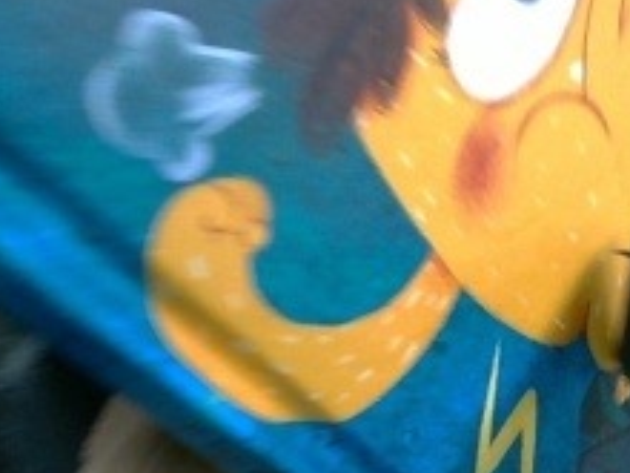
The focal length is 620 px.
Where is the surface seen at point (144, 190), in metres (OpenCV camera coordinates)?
(-0.020, -0.005, 0.075)

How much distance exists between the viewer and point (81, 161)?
2.84 inches

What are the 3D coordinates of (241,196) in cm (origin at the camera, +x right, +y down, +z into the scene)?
(-0.9, -0.5, 8.1)

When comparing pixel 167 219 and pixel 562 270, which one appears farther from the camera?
pixel 562 270

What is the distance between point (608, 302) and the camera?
0.331 feet

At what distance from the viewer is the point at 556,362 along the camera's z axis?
0.347 feet

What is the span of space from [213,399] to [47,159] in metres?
0.035

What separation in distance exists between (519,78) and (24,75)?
74mm

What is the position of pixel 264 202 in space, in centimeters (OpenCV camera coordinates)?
(-0.6, -0.4, 8.2)

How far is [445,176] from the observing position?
9.6cm

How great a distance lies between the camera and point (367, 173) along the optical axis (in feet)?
0.293

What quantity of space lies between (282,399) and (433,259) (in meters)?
0.031

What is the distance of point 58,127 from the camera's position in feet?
0.233

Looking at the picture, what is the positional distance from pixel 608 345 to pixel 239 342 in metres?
0.064

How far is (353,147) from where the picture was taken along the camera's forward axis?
8.8 centimetres

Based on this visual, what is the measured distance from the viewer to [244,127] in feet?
0.265

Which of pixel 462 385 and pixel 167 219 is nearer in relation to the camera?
pixel 167 219

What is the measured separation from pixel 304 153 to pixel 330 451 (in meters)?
0.042

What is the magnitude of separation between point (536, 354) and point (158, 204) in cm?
6.8

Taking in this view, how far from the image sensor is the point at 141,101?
75 mm
